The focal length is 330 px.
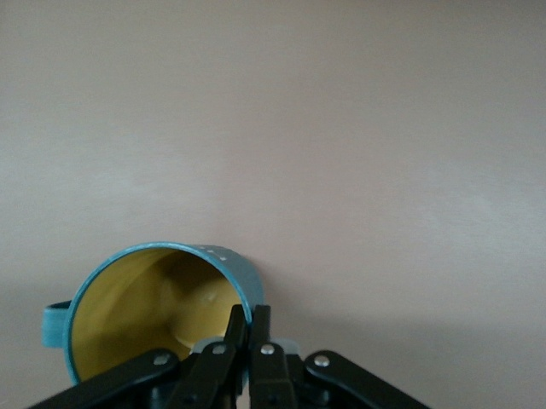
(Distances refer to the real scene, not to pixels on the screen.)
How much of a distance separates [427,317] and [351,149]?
14.2cm

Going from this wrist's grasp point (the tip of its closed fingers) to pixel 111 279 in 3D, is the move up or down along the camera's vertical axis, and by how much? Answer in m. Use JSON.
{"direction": "up", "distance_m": 0.024}

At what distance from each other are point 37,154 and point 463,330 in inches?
14.27

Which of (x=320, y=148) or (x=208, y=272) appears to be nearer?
(x=208, y=272)

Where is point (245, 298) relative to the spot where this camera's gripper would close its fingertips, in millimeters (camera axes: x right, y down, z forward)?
(-2, -18, -17)

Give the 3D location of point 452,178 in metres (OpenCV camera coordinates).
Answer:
(0.142, -0.022, 0.262)

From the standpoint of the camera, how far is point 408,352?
0.800 ft

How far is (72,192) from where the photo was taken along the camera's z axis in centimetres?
26.2

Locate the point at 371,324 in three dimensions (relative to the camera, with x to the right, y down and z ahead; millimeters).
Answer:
(72, 89, 247)

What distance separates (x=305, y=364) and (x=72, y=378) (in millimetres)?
95

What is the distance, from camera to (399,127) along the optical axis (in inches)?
10.57

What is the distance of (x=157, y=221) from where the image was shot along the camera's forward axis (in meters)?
0.259

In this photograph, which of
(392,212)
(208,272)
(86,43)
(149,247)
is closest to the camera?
(149,247)

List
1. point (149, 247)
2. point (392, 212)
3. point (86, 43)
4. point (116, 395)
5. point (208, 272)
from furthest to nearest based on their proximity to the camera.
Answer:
point (86, 43)
point (392, 212)
point (208, 272)
point (149, 247)
point (116, 395)

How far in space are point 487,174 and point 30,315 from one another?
0.374 meters

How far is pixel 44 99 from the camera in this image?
274 millimetres

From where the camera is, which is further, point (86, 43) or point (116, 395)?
point (86, 43)

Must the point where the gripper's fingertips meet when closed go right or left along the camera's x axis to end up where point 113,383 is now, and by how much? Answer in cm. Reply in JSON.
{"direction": "left", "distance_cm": 3.8}

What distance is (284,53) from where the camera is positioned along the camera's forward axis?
278 mm

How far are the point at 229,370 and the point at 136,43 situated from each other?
0.278m

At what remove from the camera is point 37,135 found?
27.0cm

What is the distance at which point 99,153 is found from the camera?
0.267 metres

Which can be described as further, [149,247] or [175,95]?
[175,95]

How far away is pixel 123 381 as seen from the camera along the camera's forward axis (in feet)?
0.325

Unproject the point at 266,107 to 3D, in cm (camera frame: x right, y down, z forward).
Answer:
(-0.7, -8.1, 27.1)

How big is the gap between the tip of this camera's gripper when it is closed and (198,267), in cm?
8.5

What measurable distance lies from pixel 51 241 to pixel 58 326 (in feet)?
0.436
